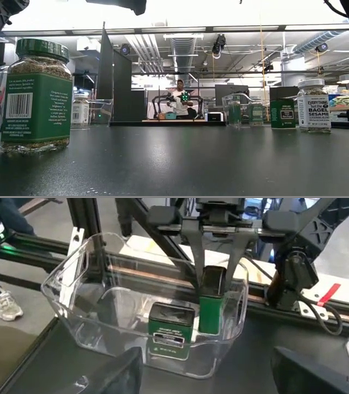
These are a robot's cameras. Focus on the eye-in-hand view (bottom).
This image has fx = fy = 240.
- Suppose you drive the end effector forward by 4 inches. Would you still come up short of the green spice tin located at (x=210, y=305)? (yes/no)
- Yes.
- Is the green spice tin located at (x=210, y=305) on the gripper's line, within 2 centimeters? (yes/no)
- No.
